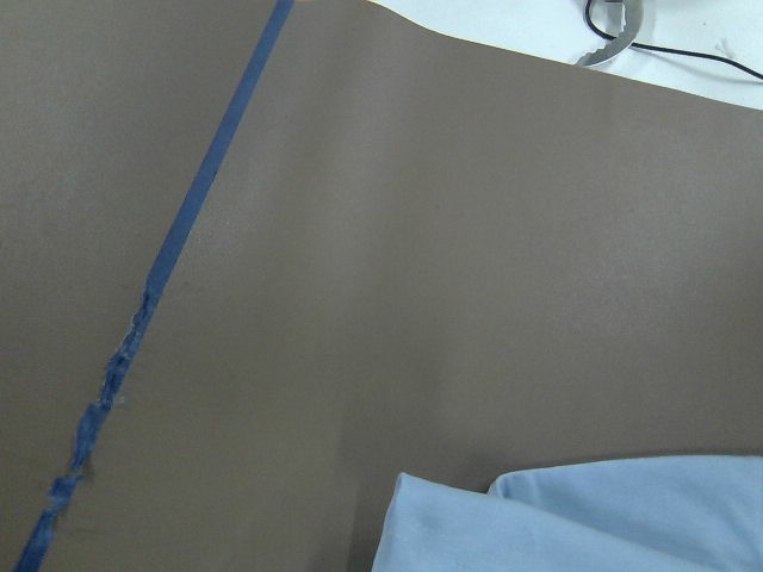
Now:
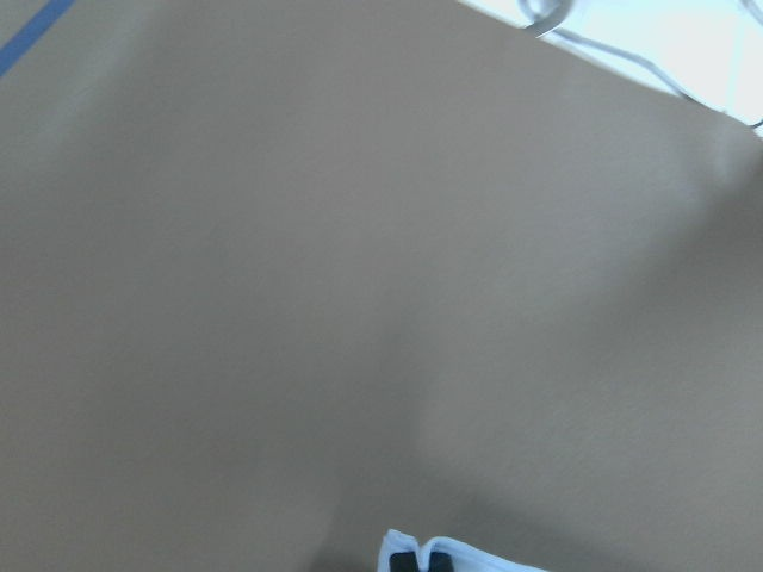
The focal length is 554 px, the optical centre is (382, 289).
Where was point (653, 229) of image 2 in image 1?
[746, 295]
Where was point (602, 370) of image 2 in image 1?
[732, 445]
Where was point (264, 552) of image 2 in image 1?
out of view
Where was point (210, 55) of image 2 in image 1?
[316, 226]
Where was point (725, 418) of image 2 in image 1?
out of view
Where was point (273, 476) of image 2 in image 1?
out of view
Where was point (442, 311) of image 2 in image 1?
[576, 421]
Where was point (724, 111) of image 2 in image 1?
out of view
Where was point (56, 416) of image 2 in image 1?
out of view
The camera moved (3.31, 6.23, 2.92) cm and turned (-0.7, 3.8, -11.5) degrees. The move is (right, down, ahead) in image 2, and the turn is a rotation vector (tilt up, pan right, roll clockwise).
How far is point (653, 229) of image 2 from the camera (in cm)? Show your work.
In image 1: (746, 295)
Lens distortion: small
With the camera's turn undone = (746, 295) rotated by (0.7, -3.8, 11.5) degrees = (688, 354)
Disparity in y = 354 − 229 = 125 px
Pixels from centre = 354 − 289 = 65 px
Depth = (focal length × move down − pixels from centre × move ahead) / disparity = (554 × 6.23 − 65 × 2.92) / 125 = (3451.42 − 189.8) / 125 = 3261.62 / 125 = 26.1 cm
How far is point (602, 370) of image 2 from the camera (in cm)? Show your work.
In image 1: (732, 445)
Lens distortion: small
With the camera's turn undone = (732, 445) rotated by (0.7, -3.8, 11.5) degrees = (646, 493)
Disparity in y = 493 − 370 = 123 px
Pixels from centre = 493 − 289 = 204 px
Depth = (focal length × move down − pixels from centre × move ahead) / disparity = (554 × 6.23 − 204 × 2.92) / 123 = (3451.42 − 595.68) / 123 = 2855.74 / 123 = 23.2 cm
